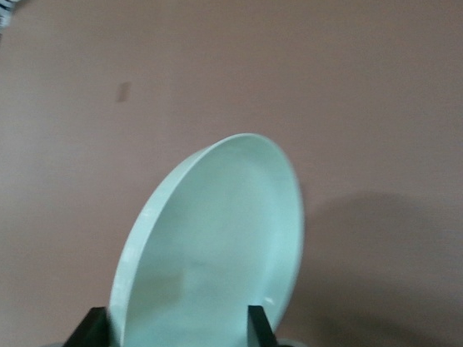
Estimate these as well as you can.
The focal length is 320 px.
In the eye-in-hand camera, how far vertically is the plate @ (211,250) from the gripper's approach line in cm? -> 2.5 up
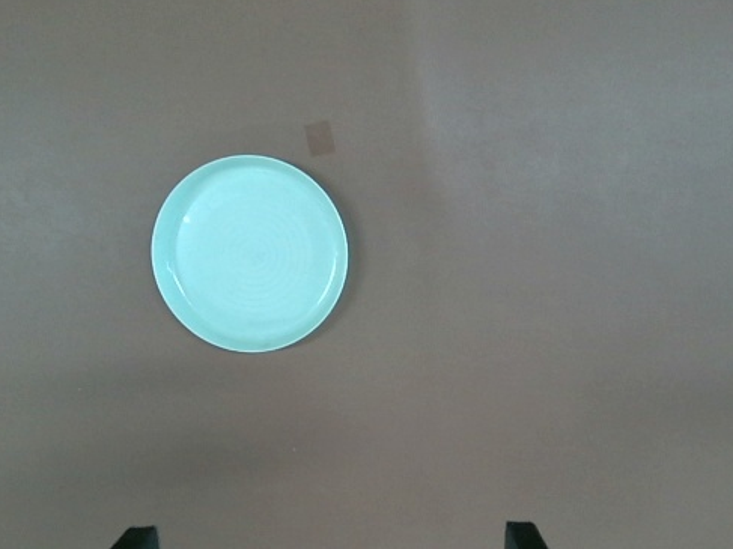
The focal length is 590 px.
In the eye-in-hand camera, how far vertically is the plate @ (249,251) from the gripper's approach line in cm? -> 8.8 up
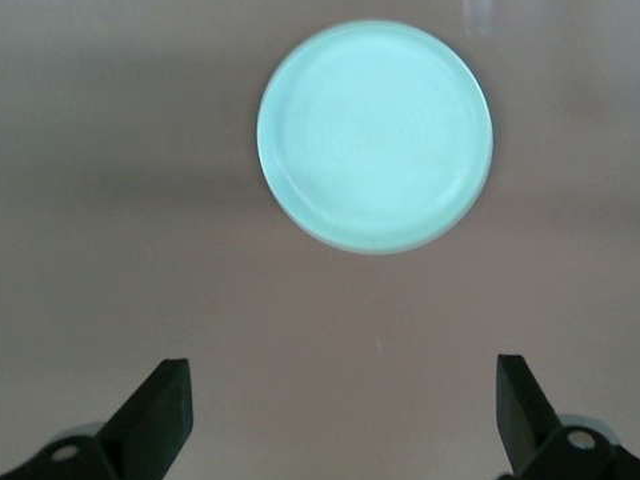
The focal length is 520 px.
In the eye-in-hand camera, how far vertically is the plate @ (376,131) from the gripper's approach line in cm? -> 7.2 up
